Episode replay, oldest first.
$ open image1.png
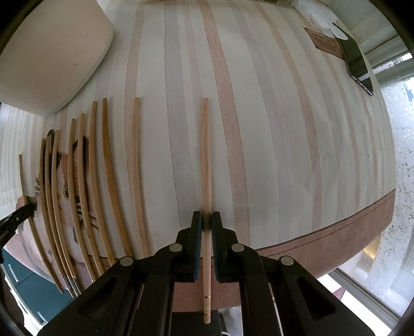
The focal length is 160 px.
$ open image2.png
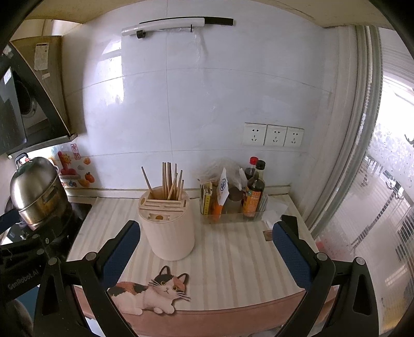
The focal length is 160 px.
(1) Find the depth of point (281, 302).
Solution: That's 330mm.
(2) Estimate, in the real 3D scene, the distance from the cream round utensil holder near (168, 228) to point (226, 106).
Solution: About 422mm apart.
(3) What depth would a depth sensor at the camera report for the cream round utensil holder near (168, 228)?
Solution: About 370mm.
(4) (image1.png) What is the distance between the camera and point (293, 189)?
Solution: It's roughly 130mm from the lens.
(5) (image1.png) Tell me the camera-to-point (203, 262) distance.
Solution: It's 124mm away.
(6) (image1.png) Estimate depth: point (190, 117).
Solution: About 123mm from the camera.
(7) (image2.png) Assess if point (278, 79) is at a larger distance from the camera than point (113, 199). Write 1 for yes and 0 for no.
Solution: 0
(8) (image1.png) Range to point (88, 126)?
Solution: 121mm.
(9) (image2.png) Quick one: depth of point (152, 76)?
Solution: About 422mm from the camera.
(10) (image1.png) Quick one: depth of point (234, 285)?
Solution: Depth: 137mm.
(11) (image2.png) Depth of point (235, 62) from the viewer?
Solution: The depth is 411mm.
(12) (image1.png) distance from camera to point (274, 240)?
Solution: 133mm or so.
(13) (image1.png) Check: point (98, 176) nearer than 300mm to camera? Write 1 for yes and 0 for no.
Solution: 1
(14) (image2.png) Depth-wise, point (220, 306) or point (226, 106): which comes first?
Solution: The nearer one is point (220, 306).
